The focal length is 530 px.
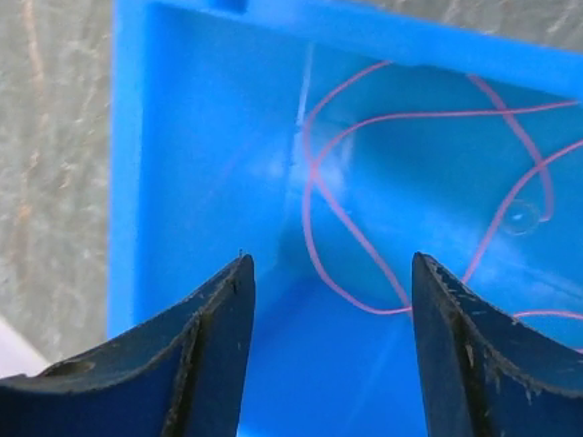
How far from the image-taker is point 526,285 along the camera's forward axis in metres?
0.230

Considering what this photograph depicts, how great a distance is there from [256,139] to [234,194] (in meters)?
0.025

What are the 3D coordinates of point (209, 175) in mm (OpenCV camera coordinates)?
(-30, -16, 200)

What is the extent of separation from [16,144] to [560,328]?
33.7 cm

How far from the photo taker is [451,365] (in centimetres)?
9.6

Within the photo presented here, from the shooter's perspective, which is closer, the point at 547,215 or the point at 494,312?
the point at 494,312

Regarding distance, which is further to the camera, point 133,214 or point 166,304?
point 166,304

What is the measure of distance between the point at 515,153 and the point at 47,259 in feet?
1.019

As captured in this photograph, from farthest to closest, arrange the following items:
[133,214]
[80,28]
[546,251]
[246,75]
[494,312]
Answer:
[80,28] → [546,251] → [246,75] → [133,214] → [494,312]

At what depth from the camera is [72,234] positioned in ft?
1.162

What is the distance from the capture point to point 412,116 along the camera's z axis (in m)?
0.229

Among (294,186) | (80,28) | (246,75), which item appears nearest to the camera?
(246,75)

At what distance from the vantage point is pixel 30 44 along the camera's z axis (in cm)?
32.0

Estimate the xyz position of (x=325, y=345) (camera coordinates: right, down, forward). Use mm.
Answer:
(15, 55, 230)

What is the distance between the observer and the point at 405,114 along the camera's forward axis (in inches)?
9.08

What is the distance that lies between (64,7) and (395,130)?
20.1 centimetres

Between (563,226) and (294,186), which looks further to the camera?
(294,186)

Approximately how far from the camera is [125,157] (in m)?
0.165

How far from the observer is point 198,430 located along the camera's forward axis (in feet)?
0.297

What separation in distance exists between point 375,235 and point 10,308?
0.298m

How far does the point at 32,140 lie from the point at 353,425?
0.271 metres

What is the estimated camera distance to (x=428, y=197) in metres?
0.238

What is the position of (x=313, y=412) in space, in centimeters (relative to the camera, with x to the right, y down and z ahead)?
(0.8, 7.1, 19.3)
